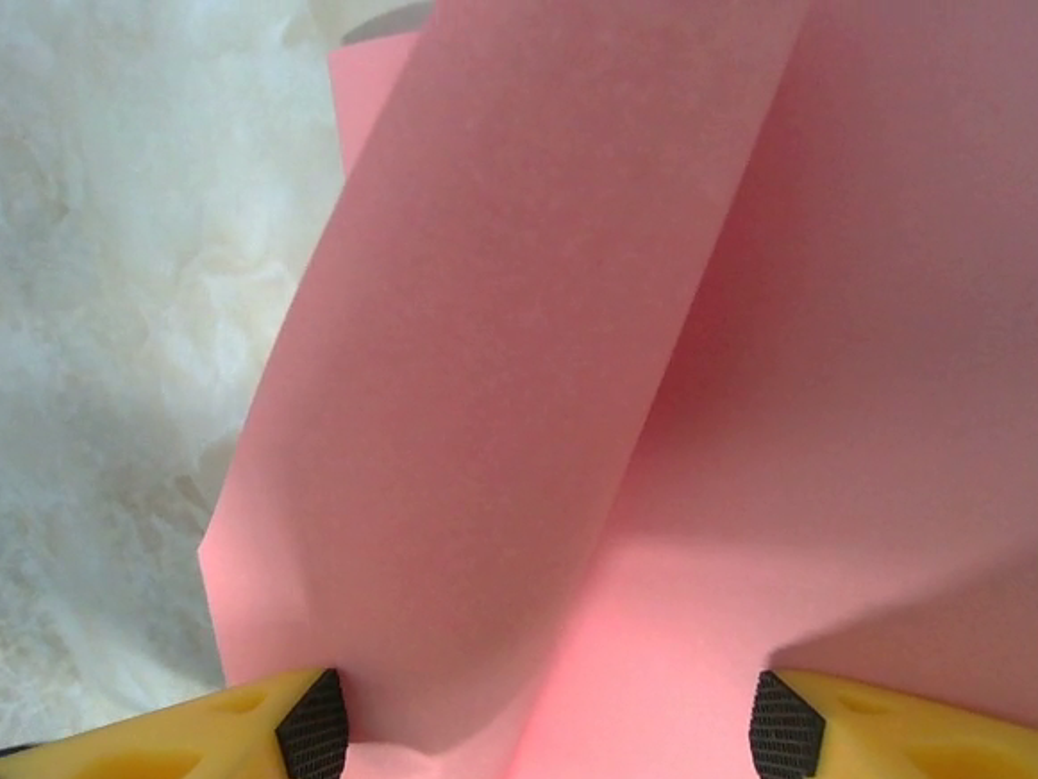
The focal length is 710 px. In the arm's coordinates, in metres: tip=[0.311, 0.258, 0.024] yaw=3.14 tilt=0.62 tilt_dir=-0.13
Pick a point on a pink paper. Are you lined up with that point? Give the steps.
Pink paper: pixel (429, 402)
Where the gripper would land, going straight down: (612, 643)
Error right in the picture ≈ -0.014 m
Error up in the picture ≈ 0.041 m
Picture right, in the arm's axes = (cos(yaw), sin(yaw)) = (cos(3.14), sin(3.14)) = (-1.000, 0.002)
Picture up, in the arm's axes = (-sin(yaw), cos(yaw)) = (-0.002, -1.000)
Move = error right × picture right + error up × picture up = -0.014 × (-1.000, 0.002) + 0.041 × (-0.002, -1.000) = (0.014, -0.041) m
New position = tip + move = (0.311, 0.258) + (0.014, -0.041) = (0.325, 0.217) m
Length of the move = √(0.014² + (-0.041)²) = 0.043 m
Lined up (within 0.02 m)? 0.043 ≥ 0.02, so no
